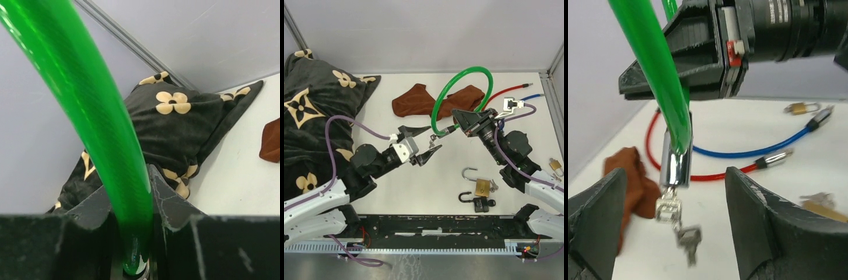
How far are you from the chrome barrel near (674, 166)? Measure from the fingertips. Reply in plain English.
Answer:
My estimate: 2.4 centimetres.
